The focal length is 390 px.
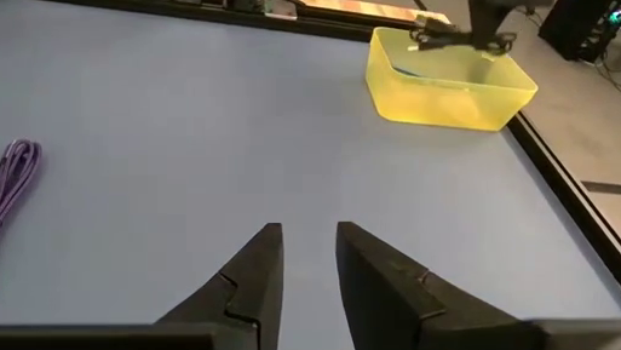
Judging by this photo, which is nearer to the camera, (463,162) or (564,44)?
(463,162)

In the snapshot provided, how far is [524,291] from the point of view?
34.4 cm

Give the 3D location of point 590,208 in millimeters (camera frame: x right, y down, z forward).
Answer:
(285, 35, 424)

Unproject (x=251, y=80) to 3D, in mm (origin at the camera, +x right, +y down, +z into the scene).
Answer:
(-75, -118, 487)

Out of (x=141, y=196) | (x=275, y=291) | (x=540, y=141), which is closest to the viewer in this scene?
(x=275, y=291)

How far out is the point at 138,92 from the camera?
0.42m

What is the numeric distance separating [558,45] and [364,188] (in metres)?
3.26

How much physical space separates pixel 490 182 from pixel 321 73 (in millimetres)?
250

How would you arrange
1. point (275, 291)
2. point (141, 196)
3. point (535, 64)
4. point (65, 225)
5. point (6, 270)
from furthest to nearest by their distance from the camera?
point (535, 64) → point (141, 196) → point (65, 225) → point (6, 270) → point (275, 291)

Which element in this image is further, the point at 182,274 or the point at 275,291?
the point at 182,274

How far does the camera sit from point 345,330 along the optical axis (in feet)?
0.93

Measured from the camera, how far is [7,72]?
0.41 meters

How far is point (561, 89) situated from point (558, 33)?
67.5 cm

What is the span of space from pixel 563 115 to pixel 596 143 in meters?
0.24

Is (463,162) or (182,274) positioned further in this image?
(463,162)

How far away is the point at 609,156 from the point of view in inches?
82.72

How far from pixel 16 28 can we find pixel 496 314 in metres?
0.61

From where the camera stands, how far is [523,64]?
272.7cm

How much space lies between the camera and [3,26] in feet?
1.54

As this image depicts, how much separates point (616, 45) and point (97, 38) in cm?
391.0

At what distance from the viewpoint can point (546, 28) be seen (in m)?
3.07

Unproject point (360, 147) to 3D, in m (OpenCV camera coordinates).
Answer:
(0.053, -0.031, 0.437)

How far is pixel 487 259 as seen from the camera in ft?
1.18
